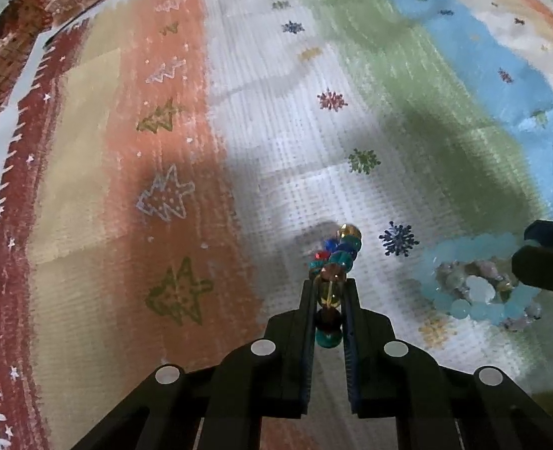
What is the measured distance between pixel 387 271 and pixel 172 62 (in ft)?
0.855

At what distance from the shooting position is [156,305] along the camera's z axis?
16.9 centimetres

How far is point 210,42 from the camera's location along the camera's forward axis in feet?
0.859

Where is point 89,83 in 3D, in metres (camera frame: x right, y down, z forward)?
(-0.212, -0.148, 0.266)

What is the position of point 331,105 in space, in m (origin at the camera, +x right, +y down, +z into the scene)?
(0.040, -0.090, 0.218)

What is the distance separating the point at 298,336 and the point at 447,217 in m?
0.140

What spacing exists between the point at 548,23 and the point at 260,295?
1.997 ft

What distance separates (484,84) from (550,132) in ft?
0.265

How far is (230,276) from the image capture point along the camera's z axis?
17.3 cm

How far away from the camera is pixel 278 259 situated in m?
0.175

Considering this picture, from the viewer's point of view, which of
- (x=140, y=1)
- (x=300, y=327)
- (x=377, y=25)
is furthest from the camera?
(x=140, y=1)

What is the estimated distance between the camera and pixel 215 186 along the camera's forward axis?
196mm

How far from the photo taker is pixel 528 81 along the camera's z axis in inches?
8.55

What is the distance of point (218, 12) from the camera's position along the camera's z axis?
0.288 meters

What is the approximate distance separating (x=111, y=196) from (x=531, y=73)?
1.388 ft

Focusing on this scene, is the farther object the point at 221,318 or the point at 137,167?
the point at 137,167

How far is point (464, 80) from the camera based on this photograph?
8.75 inches

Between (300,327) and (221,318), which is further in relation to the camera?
(221,318)

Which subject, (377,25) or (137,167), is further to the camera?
(377,25)

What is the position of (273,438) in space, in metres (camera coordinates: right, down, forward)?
(-0.006, 0.110, 0.132)

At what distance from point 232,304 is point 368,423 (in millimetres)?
98

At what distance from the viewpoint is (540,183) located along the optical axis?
176 millimetres

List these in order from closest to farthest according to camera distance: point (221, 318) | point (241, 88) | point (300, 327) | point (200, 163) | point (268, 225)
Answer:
1. point (300, 327)
2. point (221, 318)
3. point (268, 225)
4. point (200, 163)
5. point (241, 88)
